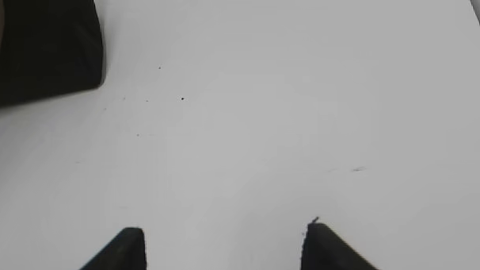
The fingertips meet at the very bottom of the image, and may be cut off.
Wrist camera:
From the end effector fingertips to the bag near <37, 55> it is 417mm.
